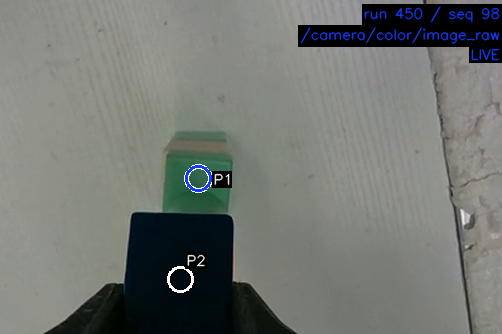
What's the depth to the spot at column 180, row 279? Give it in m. Roughly 0.139 m
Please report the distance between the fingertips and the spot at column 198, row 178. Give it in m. Roughly 0.084 m
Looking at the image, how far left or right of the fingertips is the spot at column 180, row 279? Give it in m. Right 0.003 m
